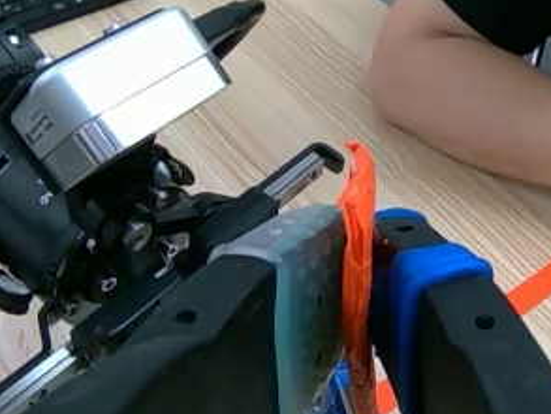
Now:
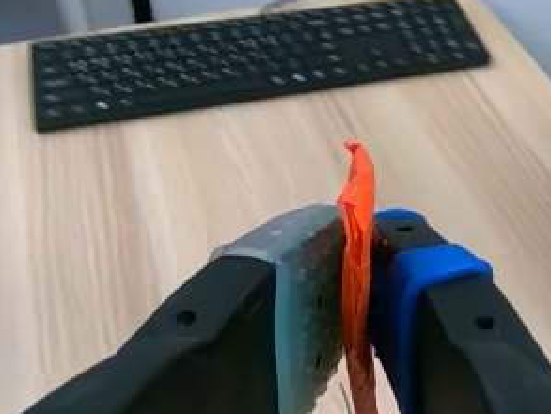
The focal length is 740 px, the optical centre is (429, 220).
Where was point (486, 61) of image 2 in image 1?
out of view
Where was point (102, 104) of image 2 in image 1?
out of view
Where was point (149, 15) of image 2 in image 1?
out of view
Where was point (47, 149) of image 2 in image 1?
out of view
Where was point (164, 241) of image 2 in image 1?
out of view
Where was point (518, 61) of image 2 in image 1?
out of view
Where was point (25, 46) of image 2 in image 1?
out of view
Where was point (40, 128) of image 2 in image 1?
out of view
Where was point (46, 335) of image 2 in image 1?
out of view
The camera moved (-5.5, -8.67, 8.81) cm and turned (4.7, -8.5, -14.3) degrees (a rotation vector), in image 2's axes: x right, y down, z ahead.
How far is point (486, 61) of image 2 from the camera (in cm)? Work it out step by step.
Match in image 1: out of view, so can't triangulate
Depth by eye ≈ 72.9 cm
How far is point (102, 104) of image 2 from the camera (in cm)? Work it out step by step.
Match in image 1: out of view, so can't triangulate
Depth by eye ≈ 62.8 cm
